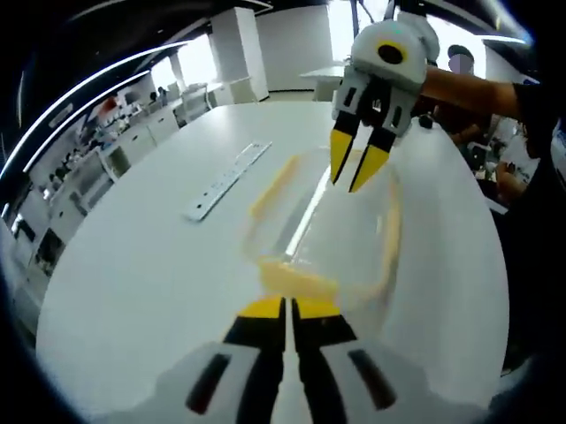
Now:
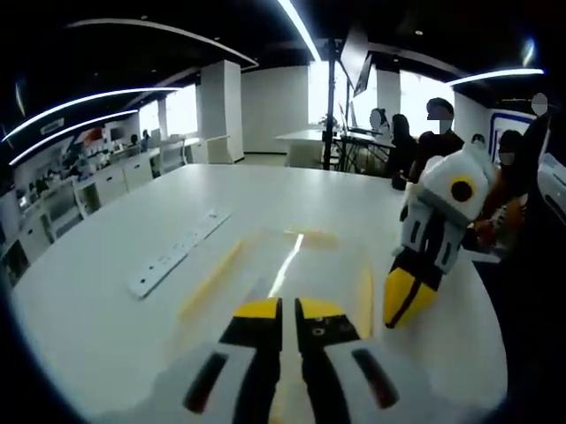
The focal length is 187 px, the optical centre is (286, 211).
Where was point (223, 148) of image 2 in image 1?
[247, 90]
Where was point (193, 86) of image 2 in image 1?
[205, 35]
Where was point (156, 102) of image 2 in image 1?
[167, 58]
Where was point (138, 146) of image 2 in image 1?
[158, 101]
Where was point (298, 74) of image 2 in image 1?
[317, 14]
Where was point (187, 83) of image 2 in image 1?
[198, 34]
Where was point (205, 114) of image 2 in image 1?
[223, 60]
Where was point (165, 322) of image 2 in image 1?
[226, 235]
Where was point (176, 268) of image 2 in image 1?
[230, 190]
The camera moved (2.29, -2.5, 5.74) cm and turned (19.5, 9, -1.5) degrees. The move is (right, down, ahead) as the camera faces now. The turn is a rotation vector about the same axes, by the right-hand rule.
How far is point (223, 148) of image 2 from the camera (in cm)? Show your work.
Same point in image 1: (247, 90)
Lens distortion: too large to triangulate
Depth by eye ≈ 385.5 cm
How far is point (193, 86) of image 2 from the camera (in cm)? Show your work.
Same point in image 1: (205, 35)
Lens distortion: too large to triangulate
Depth by eye ≈ 416.7 cm
